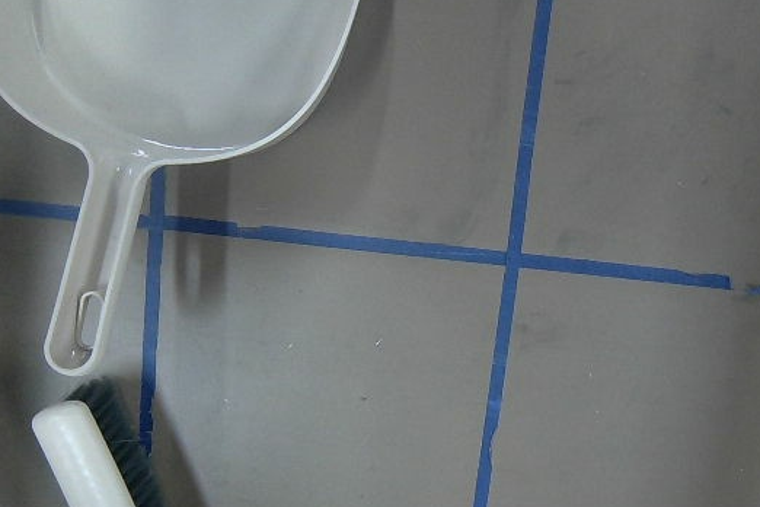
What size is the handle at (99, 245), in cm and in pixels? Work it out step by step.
True size ≈ 12.8 cm
Edge pixels: (69, 375), (120, 161)
Apparent size = √((120 − 69)² + (375 − 161)²) = 220 px
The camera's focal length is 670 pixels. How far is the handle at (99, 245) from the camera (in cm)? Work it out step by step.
Depth = focal length × true size ÷ apparent size = 670 × 12.8 ÷ 220 = 39.0 cm
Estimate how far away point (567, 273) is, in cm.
46.6
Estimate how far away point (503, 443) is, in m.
0.485
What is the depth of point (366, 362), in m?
0.474
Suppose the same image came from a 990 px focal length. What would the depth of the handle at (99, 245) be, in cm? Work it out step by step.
Depth = focal length × true size ÷ apparent size = 990 × 12.8 ÷ 220 = 57.6 cm
